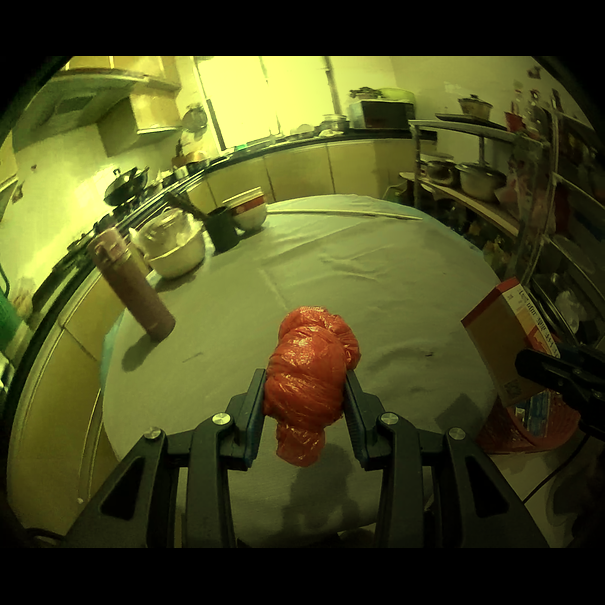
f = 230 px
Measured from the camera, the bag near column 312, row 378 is ten centimetres away.
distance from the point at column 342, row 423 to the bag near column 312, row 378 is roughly sixteen centimetres
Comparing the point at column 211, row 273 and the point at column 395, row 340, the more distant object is the point at column 211, row 273.
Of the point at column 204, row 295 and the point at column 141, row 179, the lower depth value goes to the point at column 204, row 295.
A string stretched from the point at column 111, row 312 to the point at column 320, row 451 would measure seventy-three centimetres.
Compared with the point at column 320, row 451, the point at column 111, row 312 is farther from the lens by forty-three centimetres.
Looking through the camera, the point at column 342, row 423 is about twenty-three centimetres away.
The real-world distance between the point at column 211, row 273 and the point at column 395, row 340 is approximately forty-one centimetres.
